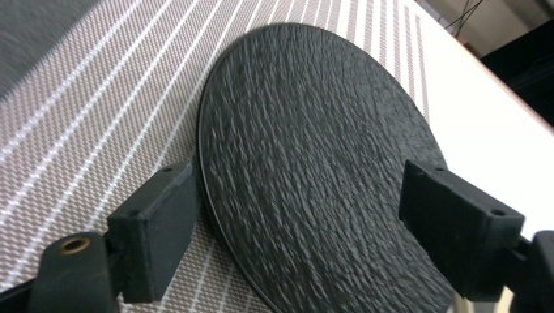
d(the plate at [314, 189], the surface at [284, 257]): 47 mm
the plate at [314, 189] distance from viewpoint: 170 mm
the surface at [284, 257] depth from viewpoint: 139 mm
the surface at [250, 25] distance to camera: 210 mm
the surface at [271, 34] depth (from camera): 185 mm
